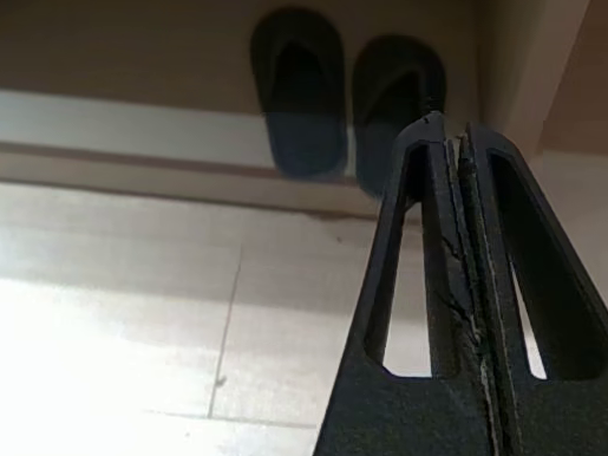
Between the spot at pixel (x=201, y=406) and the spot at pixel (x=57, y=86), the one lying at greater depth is the spot at pixel (x=57, y=86).
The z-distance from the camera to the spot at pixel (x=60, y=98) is 883 millimetres.
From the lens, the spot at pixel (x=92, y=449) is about 745 millimetres away.
